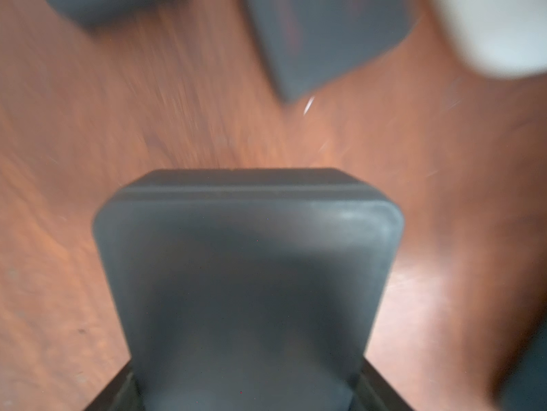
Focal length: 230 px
**Relative to the camera, is pixel 429,382 farther off than pixel 41,377? Write 1 for yes and 0 for no.**
1

**Estimate the distance from the camera to pixel 383,112. Use inches.**
6.3

**Report the depth value at pixel 312,131. Use inches.**
6.1

**How far does pixel 230,129 lie from the point of view of this shot, in inches?**
5.7

**How far are pixel 312,131 and pixel 41,377 from each other, in inches?**
10.8

